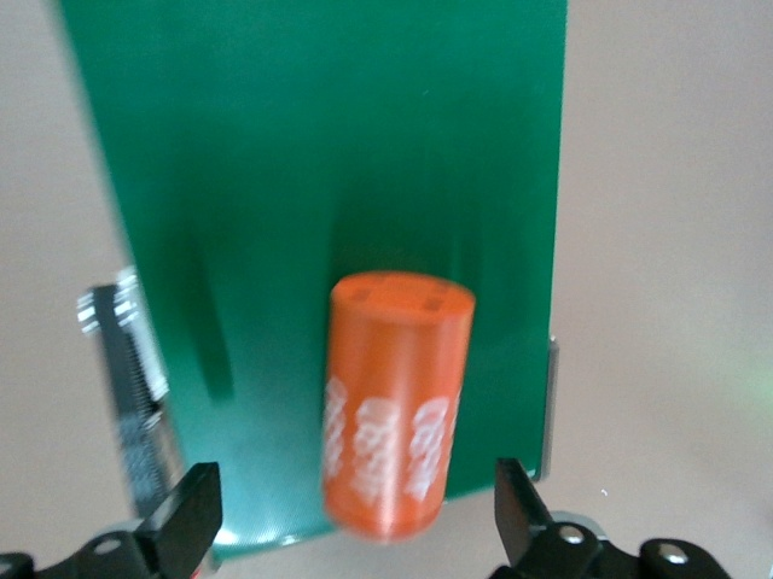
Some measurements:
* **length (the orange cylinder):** 9.0 centimeters.
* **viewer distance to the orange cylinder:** 14.1 centimeters.
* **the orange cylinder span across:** 4.3 centimeters.
